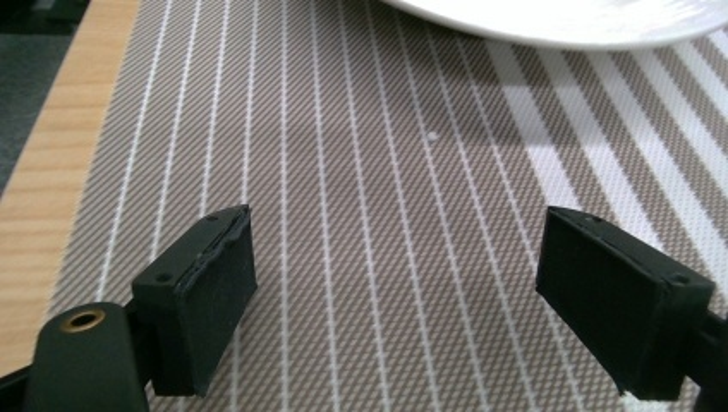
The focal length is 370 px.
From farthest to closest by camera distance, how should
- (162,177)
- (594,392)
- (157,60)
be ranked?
(157,60), (162,177), (594,392)

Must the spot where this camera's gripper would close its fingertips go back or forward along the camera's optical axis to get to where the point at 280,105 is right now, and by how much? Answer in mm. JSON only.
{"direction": "forward", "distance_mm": 26}

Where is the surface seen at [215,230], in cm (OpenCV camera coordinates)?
(-3.1, 0.5, 7.7)

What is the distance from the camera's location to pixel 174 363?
0.205ft

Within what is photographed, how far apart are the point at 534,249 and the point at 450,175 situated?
0.036 m

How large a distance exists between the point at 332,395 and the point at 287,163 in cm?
7.3

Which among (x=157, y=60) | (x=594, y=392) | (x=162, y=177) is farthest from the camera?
(x=157, y=60)

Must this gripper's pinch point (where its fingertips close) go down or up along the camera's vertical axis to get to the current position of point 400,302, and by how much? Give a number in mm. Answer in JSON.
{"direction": "down", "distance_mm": 20}

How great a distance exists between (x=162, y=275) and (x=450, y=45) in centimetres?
14.8

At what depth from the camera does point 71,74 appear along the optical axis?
141 millimetres

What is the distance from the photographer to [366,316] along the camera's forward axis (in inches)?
4.12

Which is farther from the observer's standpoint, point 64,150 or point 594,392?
point 64,150

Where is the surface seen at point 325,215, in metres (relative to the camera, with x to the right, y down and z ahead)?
(-0.012, 0.003, 0.119)

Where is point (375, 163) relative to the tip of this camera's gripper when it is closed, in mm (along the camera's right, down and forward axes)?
(-6, -22, 16)

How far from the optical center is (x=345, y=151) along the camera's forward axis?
131 millimetres

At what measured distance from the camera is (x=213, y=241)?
2.89 inches

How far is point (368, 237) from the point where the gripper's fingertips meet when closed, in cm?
0.9

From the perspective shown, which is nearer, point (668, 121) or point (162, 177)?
point (162, 177)

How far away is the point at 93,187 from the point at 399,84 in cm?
11.4

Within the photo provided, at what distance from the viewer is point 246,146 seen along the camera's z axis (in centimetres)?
13.0

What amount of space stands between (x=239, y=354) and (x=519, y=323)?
0.078m

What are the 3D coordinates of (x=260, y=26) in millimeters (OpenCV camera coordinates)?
(-45, -78, 161)

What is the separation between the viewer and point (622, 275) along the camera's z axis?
0.219ft

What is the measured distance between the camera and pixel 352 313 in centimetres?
10.5

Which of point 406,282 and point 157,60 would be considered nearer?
point 406,282

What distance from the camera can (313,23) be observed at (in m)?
0.164

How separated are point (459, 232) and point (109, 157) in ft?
0.391
